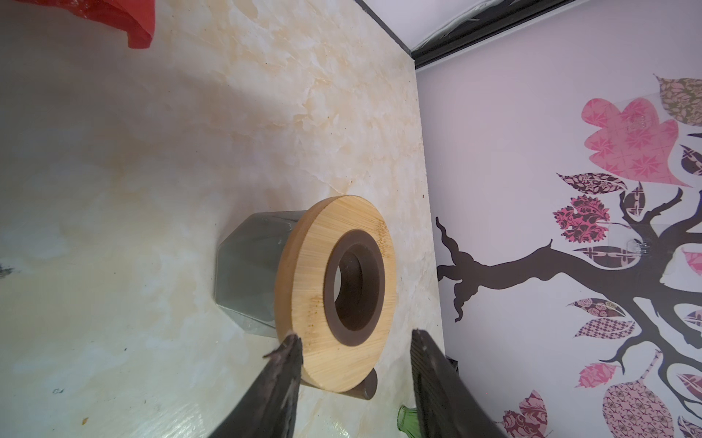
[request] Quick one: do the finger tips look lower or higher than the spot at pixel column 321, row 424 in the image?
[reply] In the image, the finger tips appear higher than the spot at pixel column 321, row 424.
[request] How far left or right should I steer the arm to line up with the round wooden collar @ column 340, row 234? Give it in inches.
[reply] It comes to 0.3 inches to the left.
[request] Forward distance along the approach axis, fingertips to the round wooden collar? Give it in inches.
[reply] About 2.1 inches, forward only.
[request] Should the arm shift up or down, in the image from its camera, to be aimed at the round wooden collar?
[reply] It's up.
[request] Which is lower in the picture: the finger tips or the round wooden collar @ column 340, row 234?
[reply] The finger tips are lower in the picture.
